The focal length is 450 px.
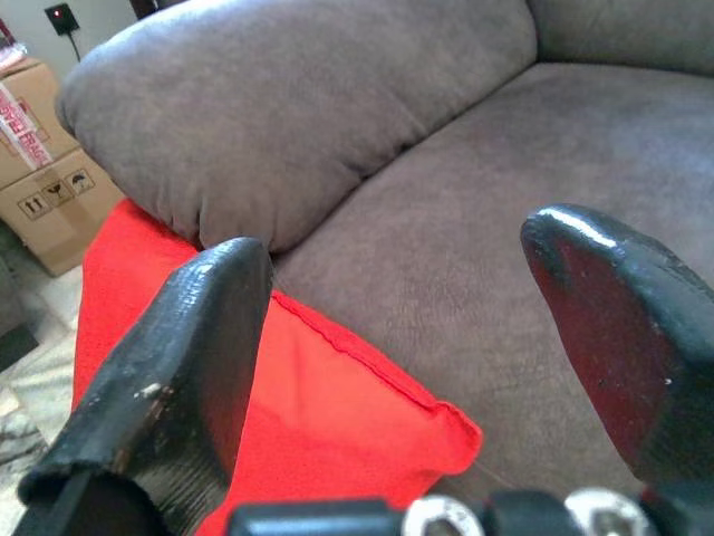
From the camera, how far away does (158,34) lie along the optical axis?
39.4 cm

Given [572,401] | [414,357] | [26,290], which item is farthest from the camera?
[26,290]

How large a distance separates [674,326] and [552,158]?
381 millimetres

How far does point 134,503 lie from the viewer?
6.0cm

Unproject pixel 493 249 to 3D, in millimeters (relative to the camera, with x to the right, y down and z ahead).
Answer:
(107, -10, 343)

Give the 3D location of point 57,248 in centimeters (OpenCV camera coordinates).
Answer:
(-67.6, -3.3, 103.3)

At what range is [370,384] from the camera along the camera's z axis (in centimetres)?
26.3

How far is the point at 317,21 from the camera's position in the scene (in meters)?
0.42

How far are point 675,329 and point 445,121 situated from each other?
468 millimetres

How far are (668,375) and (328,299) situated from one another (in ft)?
1.03

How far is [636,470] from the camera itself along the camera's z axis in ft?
0.24

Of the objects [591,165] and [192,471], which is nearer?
[192,471]

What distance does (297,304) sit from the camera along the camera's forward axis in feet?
1.05

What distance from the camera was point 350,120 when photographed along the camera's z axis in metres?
0.41

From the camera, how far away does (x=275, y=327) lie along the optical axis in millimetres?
303

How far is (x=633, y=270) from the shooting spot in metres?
0.07

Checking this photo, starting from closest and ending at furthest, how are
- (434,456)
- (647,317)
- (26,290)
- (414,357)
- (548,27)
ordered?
(647,317) → (434,456) → (414,357) → (548,27) → (26,290)

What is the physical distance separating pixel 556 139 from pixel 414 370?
265mm

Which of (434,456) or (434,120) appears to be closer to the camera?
(434,456)

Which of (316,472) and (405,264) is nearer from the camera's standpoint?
(316,472)

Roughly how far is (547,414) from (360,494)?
12.4 centimetres

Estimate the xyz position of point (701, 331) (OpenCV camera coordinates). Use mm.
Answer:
(45, 9, 58)

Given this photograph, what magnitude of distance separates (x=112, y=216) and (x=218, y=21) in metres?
0.21
